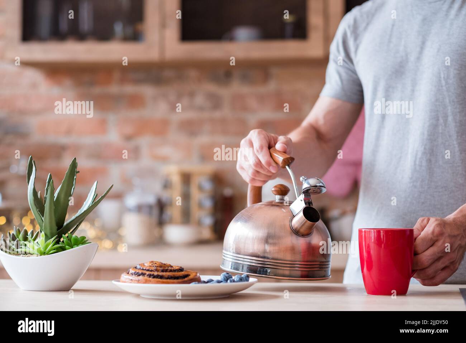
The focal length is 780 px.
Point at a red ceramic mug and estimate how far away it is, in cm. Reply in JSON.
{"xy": [386, 260], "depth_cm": 126.9}
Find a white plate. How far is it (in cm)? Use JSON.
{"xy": [186, 289], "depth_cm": 118.4}
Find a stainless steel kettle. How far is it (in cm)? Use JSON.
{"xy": [279, 233], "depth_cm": 128.8}
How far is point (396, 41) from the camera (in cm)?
175.1
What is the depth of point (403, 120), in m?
1.693
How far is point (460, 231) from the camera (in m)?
1.384
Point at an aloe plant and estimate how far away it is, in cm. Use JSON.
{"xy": [58, 203], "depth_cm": 134.6}
